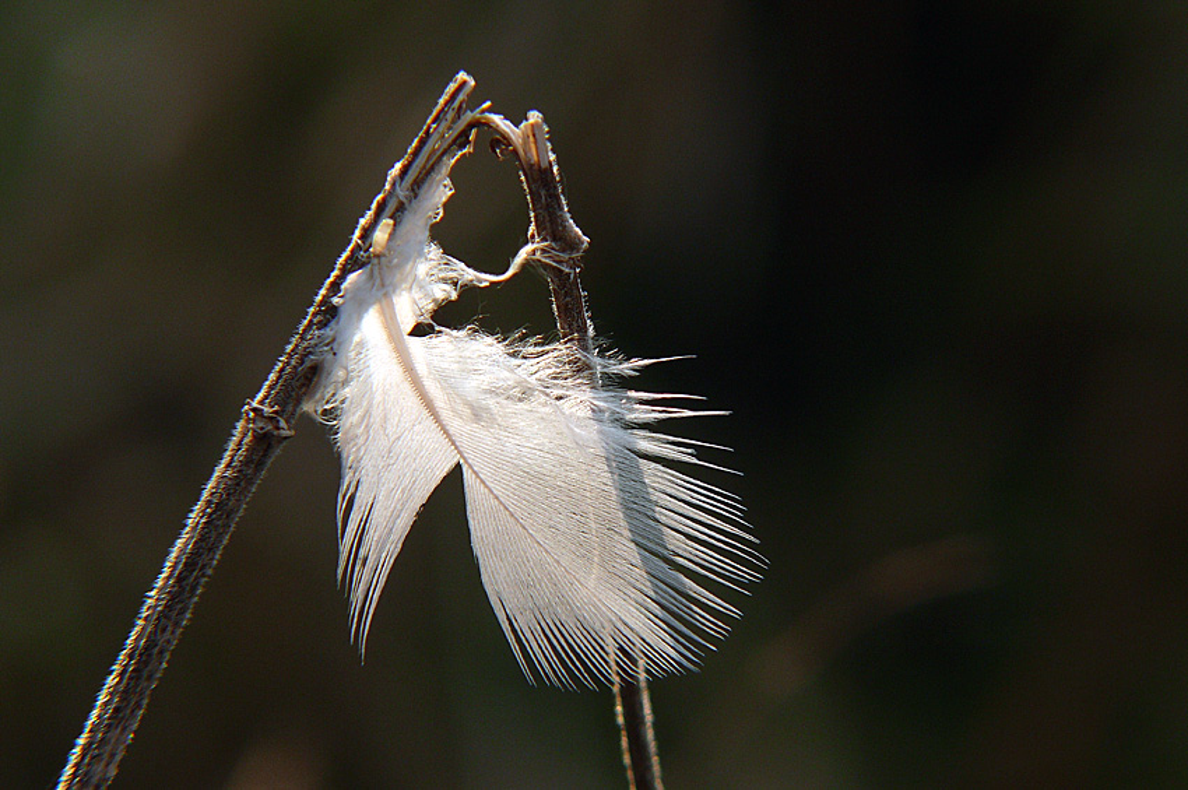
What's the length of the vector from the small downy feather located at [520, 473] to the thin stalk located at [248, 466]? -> It comes to 0.8 inches.
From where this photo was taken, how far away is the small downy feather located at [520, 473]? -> It's 3.1 inches away.
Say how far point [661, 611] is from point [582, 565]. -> Around 0.3 inches.
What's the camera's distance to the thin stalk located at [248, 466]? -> It's roughly 2.8 inches from the lens.
